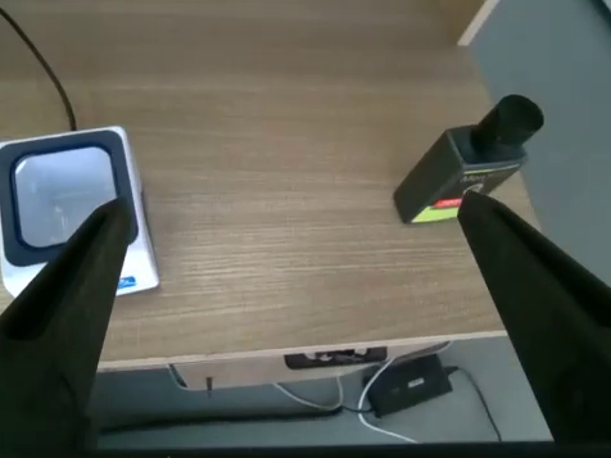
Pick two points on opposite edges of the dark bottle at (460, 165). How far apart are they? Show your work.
True size ≈ 13.4 cm
Opposite edges: (397, 209), (541, 111)
Apparent size = √((541 - 397)² + (209 - 111)²) = 174 px
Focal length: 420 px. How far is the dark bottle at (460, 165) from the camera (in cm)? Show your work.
Depth = focal length × true size / apparent size = 420 × 13.4 / 174 = 32.3 cm
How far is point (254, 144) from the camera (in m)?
0.409
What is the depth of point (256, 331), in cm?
33.1
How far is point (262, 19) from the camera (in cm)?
48.9
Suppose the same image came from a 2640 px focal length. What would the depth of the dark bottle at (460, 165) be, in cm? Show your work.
Depth = focal length × true size / apparent size = 2640 × 13.4 / 174 = 203.3 cm
